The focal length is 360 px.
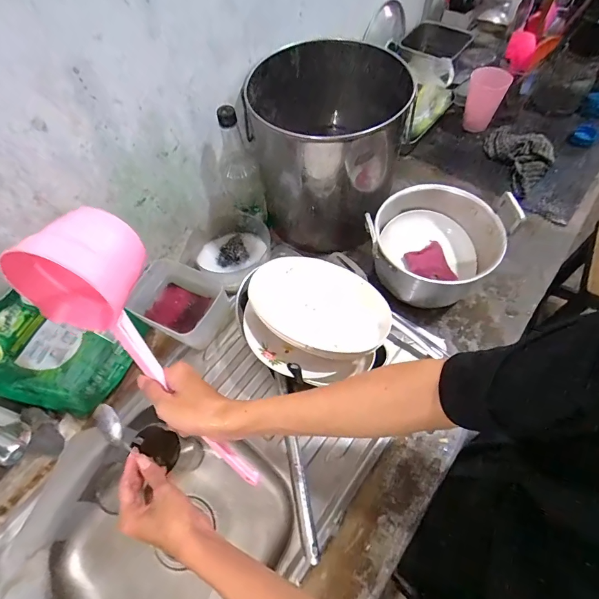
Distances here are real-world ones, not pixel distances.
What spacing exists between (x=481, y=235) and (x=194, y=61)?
0.57 m

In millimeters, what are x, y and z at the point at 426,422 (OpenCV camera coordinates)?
(131, 127, 373)

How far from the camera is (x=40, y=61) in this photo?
0.39 metres

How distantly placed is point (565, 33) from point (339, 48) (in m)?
0.53

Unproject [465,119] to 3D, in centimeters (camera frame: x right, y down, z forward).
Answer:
(41.4, -44.9, 90.6)

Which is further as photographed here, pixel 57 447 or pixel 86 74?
pixel 57 447

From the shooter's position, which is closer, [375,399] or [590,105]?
[375,399]

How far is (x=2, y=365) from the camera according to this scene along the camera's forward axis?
51.2cm

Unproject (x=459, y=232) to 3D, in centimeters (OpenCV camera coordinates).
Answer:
(30.9, -13.0, 69.8)

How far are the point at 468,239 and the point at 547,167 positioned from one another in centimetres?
31.2

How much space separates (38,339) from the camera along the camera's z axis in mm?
538

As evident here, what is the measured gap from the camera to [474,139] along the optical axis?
2.784 ft

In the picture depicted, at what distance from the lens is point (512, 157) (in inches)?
31.98

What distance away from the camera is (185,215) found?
682 mm

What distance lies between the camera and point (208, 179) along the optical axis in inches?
26.58

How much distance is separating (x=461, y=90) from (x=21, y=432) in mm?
1122

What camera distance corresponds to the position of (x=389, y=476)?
560 millimetres

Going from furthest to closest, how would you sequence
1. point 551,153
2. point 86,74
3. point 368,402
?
point 551,153 → point 86,74 → point 368,402

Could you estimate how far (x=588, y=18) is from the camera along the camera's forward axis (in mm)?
749

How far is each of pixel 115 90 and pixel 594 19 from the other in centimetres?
95.1

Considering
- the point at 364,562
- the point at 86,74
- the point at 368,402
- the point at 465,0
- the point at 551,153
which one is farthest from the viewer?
the point at 465,0

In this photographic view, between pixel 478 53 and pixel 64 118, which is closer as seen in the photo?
pixel 64 118

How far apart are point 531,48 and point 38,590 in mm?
1331
